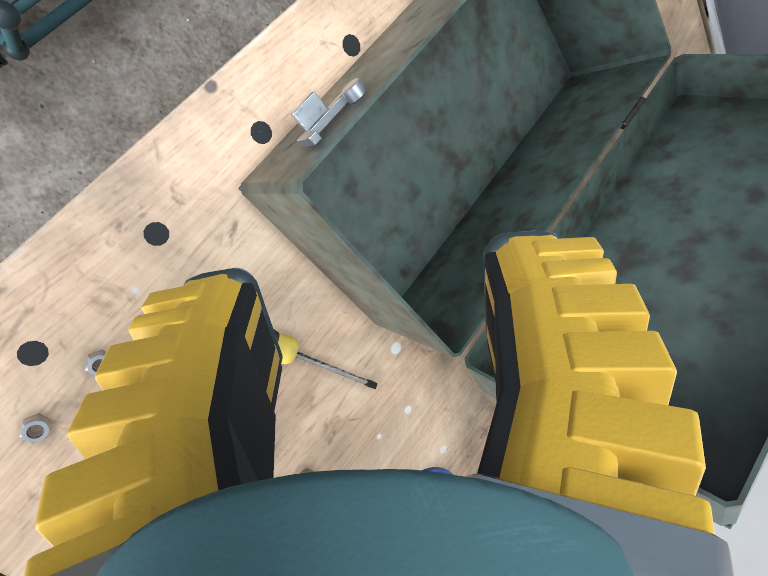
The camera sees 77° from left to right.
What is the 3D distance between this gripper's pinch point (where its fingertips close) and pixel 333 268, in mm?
304

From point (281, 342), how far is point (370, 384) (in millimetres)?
121

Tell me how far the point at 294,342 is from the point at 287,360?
0.017 metres

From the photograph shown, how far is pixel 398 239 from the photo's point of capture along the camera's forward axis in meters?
0.499

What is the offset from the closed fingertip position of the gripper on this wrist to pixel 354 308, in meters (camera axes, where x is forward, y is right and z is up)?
(0.371, -0.028, -0.011)

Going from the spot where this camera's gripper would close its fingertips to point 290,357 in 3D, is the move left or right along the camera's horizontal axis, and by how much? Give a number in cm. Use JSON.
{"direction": "left", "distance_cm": 8.1}

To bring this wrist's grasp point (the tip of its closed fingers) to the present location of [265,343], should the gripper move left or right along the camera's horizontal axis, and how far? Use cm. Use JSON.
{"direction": "left", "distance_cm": 2.7}

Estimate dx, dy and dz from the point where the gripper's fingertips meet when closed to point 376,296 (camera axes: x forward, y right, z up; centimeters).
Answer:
(28.3, -0.4, 0.2)

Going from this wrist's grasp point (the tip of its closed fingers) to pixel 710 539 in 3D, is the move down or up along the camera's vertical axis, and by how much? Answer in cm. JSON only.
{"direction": "down", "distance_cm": 1.6}

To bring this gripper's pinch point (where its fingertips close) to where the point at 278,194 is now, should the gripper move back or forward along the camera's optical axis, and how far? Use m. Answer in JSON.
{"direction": "forward", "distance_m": 0.221}

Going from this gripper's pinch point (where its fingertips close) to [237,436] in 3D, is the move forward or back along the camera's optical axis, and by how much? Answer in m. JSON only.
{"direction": "back", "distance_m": 0.034}

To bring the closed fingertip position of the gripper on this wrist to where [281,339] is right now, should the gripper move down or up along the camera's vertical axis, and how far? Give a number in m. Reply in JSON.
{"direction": "down", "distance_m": 0.036}

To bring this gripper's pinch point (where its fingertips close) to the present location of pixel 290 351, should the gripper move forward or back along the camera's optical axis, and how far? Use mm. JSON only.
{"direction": "forward", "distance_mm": 314}

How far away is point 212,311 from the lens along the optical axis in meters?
0.103

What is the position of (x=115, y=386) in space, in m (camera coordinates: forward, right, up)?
(0.091, -0.051, -0.019)

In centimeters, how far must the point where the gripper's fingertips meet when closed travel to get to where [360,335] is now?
38.3

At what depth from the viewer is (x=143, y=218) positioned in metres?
0.373

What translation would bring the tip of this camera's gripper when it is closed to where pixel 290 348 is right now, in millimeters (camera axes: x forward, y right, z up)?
(314, -81, -44)

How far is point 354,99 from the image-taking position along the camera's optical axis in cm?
34.2
